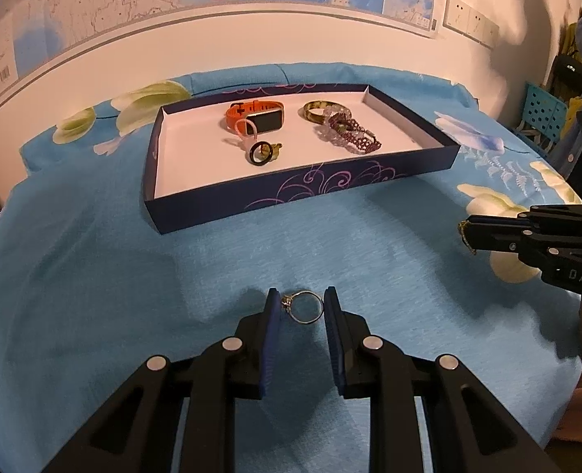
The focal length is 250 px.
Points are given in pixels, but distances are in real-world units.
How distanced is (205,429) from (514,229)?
187 mm

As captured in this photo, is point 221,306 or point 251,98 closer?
point 221,306

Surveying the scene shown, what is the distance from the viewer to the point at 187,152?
0.228m

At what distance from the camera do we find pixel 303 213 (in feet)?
0.596

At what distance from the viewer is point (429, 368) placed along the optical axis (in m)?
0.068

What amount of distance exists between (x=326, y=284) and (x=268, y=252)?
0.042 m

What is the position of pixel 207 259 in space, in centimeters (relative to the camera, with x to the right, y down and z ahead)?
(-5.2, 1.5, 15.3)

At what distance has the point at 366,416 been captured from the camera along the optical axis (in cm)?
9.6

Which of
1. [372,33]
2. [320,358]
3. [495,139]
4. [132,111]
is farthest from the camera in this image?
[372,33]

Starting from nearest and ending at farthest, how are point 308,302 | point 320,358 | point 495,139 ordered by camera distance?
point 320,358 → point 308,302 → point 495,139

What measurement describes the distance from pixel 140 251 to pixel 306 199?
0.129 meters

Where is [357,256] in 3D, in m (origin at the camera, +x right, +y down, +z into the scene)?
(0.043, 0.013, 0.159)

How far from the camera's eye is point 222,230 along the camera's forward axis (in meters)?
0.168

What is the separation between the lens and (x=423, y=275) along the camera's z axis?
150mm

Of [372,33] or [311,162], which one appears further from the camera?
[372,33]

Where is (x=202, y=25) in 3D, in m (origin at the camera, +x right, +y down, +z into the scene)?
(-0.130, -0.298, 0.249)

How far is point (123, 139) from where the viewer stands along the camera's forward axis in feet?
0.823

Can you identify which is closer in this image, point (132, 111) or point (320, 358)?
point (320, 358)

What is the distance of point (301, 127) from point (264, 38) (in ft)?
0.623

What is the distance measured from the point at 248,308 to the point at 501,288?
18.3 centimetres

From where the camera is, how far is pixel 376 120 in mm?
298

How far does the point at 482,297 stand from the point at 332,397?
0.409 feet

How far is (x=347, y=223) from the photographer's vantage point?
177 millimetres
